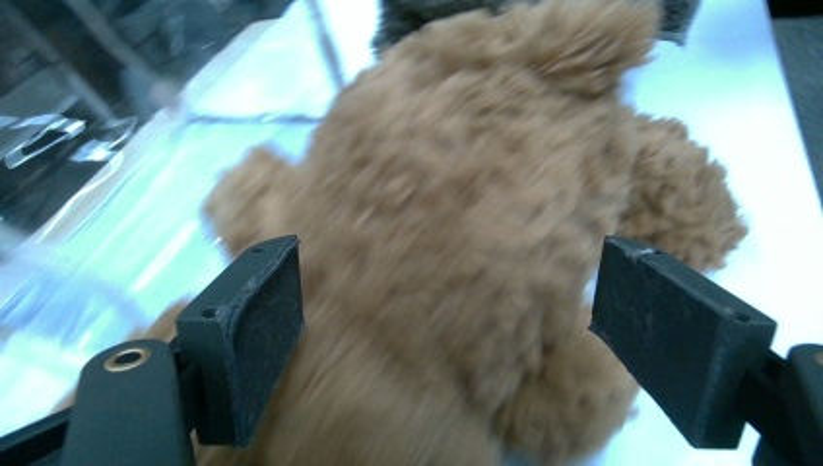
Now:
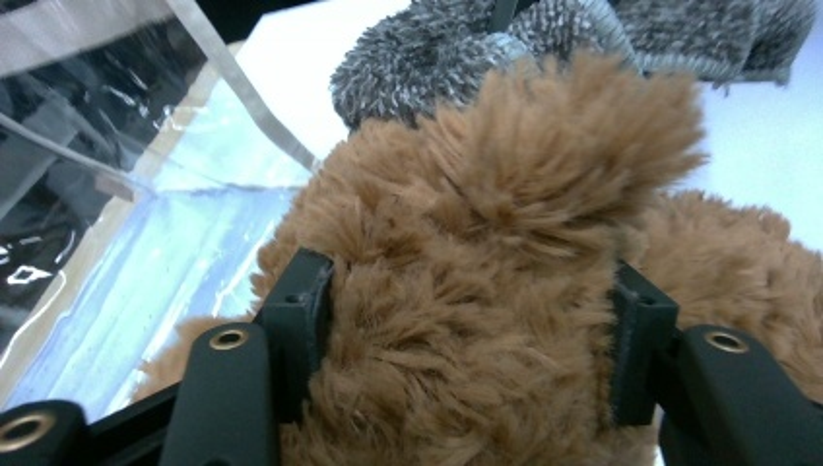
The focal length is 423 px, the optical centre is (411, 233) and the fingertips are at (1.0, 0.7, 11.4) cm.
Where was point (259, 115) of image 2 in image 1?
[319, 34]
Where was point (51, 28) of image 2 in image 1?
out of view
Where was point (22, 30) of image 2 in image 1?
out of view
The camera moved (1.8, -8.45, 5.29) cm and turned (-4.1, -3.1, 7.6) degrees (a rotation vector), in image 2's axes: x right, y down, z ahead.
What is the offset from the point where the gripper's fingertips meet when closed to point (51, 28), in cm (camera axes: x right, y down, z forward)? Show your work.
In image 1: out of view, so can't triangulate
Depth ~ 21.8 cm
Right of the camera ~ -18.7 cm
Down from the camera ~ -10.7 cm
Offset = (right, down, depth) - fingertips = (-18.7, -10.7, 21.8) - (1.0, 0.7, 11.4) = (-19.7, -11.4, 10.4) cm
Between the fingers? no
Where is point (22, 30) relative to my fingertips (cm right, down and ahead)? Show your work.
In image 1: out of view, so can't triangulate
Depth ~ 21.9 cm
Right of the camera ~ -20.3 cm
Down from the camera ~ -10.6 cm
Offset = (right, down, depth) - fingertips = (-20.3, -10.6, 21.9) - (1.0, 0.7, 11.4) = (-21.3, -11.3, 10.5) cm
Between the fingers? no
